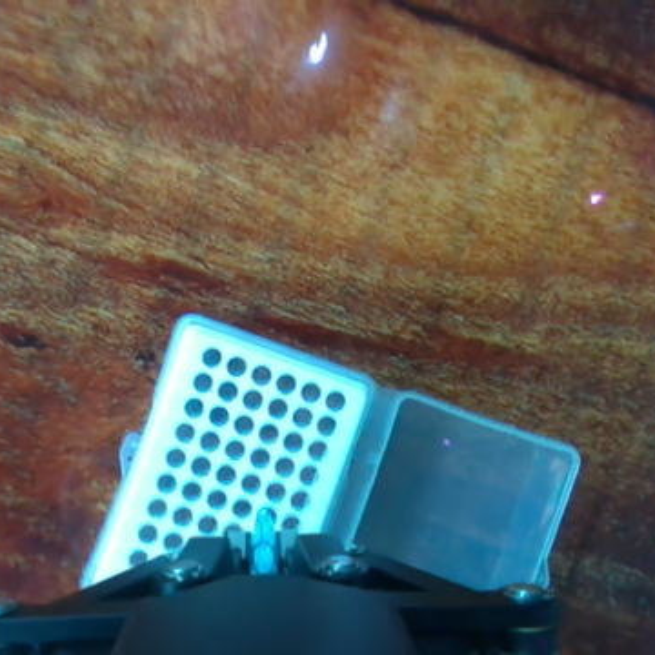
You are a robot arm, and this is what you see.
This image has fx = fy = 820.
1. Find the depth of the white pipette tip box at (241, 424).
About 32.7 cm
